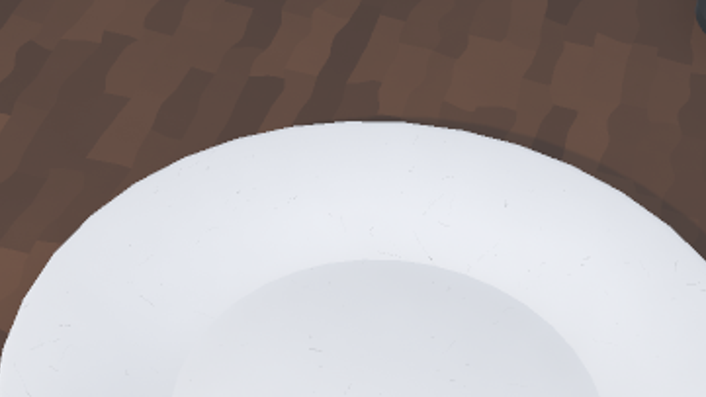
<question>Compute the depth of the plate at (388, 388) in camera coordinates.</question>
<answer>Approx. 50.5 centimetres.</answer>
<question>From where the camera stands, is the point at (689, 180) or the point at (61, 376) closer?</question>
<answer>The point at (61, 376).</answer>
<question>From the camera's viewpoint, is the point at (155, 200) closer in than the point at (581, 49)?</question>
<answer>Yes.</answer>
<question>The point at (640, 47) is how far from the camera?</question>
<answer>Approx. 65.1 centimetres.</answer>
